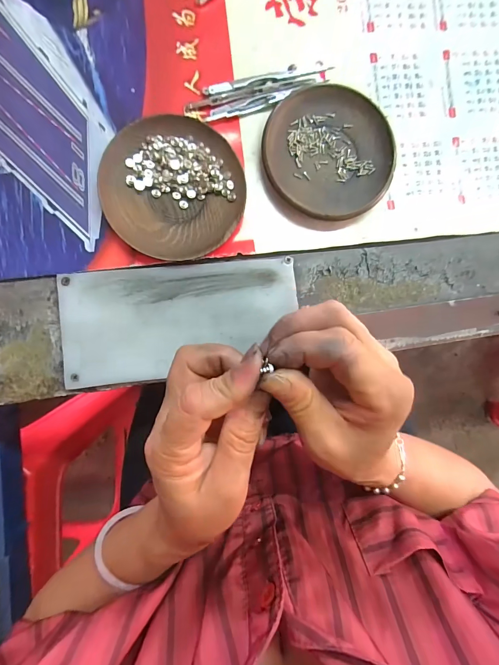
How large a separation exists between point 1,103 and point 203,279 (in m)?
0.217

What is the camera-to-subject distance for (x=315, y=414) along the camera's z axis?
0.556ft

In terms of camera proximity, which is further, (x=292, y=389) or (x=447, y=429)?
(x=447, y=429)

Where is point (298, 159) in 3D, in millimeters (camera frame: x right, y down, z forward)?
(43, -152, 286)

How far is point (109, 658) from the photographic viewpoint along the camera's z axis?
0.571 feet

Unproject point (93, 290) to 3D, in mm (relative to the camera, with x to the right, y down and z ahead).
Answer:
(-127, -34, 266)

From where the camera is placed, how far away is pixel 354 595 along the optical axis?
8.07 inches

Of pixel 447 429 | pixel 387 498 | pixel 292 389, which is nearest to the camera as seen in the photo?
pixel 292 389

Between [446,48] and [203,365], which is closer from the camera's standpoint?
[203,365]

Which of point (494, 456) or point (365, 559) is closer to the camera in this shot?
point (365, 559)

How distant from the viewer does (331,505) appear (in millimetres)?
274

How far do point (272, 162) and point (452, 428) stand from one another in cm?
107.6

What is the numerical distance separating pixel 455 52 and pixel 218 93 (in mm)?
233

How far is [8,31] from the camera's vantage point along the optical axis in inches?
10.44

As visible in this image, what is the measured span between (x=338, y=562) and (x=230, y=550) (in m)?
0.076

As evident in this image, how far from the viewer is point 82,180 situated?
272mm

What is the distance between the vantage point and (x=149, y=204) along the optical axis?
0.273 metres

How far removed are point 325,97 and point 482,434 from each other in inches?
45.01

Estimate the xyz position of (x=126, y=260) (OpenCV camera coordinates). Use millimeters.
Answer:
(-103, -61, 272)

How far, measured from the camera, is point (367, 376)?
155 mm

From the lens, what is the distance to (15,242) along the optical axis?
0.266m

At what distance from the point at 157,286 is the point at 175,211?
66 mm

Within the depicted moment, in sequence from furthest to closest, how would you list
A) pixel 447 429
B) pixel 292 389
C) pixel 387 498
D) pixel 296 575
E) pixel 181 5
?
pixel 447 429 → pixel 181 5 → pixel 387 498 → pixel 296 575 → pixel 292 389
